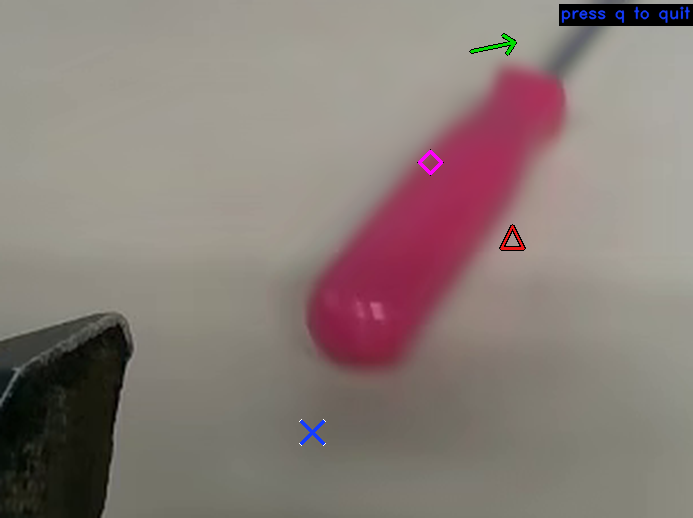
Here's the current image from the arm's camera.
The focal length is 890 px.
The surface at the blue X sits 15.8 cm from the camera.
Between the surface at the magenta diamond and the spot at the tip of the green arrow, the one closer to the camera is the surface at the magenta diamond.
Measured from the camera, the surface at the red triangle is 19.4 cm away.
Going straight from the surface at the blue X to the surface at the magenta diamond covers 6.5 cm.
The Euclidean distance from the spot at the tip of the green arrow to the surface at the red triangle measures 7.1 cm.
